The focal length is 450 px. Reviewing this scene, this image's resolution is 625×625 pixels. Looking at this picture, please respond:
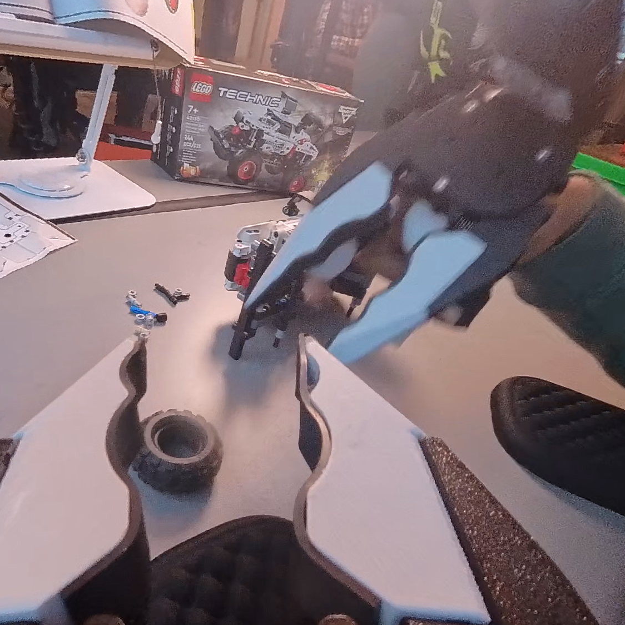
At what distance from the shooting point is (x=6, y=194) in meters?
0.480

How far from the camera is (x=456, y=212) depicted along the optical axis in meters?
0.246

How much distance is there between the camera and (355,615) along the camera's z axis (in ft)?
0.206

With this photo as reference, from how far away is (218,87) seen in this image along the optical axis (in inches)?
25.20

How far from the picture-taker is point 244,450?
0.289 m

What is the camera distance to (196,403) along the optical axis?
31.0 cm

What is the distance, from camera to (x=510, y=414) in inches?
15.69

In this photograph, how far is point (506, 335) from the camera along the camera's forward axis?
0.564 m

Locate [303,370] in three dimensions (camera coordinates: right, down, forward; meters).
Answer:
(-0.004, 0.018, 0.128)

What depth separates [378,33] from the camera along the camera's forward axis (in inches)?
37.12
